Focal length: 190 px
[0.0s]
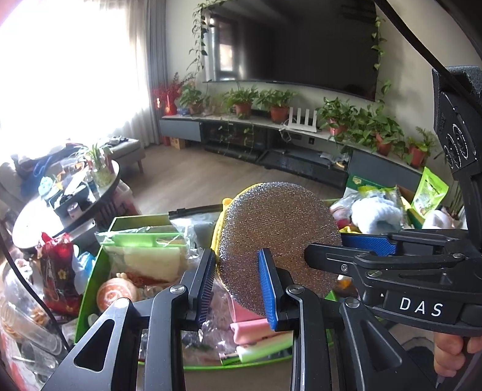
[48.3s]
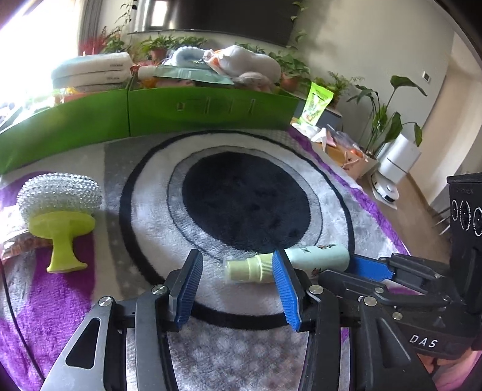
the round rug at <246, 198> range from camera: 185 millimetres
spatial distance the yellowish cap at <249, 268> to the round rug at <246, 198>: 79 millimetres
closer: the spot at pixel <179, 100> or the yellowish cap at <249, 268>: The yellowish cap at <249, 268>
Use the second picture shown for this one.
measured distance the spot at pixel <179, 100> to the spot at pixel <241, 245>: 196 millimetres
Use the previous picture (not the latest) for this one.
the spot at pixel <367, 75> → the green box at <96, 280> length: 1641 millimetres
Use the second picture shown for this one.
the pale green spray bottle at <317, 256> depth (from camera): 129 millimetres
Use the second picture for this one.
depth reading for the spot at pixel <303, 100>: 1209 millimetres
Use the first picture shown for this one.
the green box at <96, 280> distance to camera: 160 millimetres
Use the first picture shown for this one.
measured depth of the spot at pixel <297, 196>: 146 millimetres
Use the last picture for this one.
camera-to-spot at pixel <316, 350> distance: 41 millimetres
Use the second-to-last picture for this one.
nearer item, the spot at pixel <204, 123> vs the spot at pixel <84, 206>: The spot at pixel <84, 206>
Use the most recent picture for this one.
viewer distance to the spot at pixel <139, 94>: 184 millimetres
